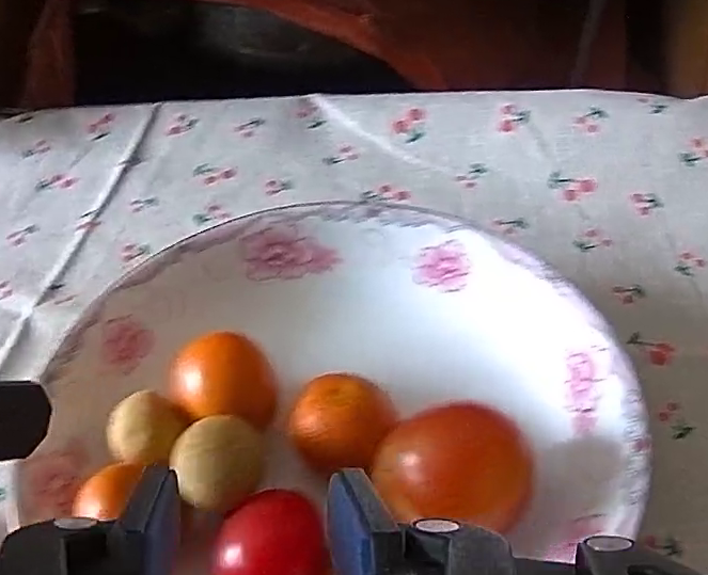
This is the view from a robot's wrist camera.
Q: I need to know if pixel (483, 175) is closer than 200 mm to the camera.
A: no
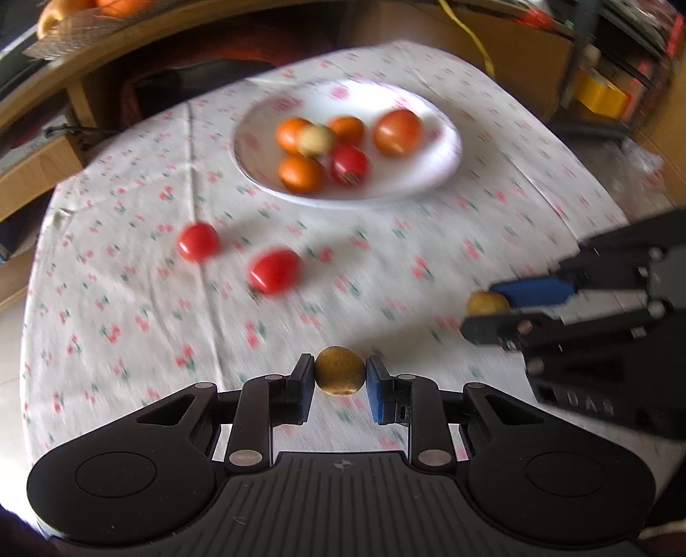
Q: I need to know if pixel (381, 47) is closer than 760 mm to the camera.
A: yes
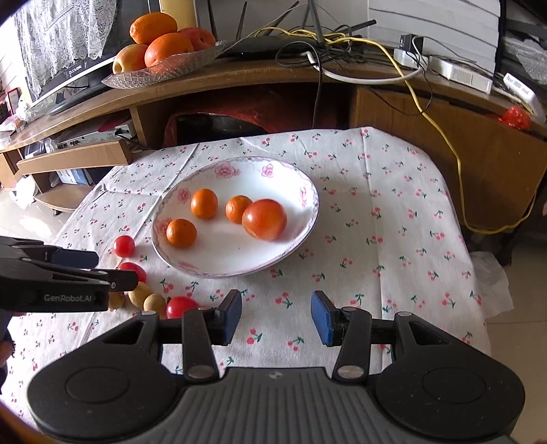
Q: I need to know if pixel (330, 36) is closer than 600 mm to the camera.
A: yes
